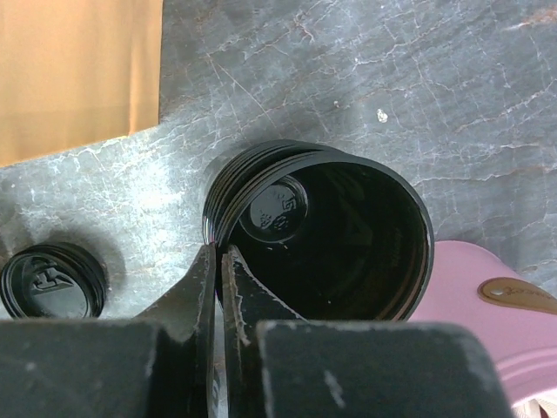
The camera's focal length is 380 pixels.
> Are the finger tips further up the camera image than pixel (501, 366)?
Yes.
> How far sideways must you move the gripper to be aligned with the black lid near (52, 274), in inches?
5.9 in to the left.
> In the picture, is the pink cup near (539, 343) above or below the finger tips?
Below.
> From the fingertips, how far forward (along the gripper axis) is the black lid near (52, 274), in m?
0.083 m.
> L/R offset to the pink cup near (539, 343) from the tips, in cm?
14.9 cm to the right.
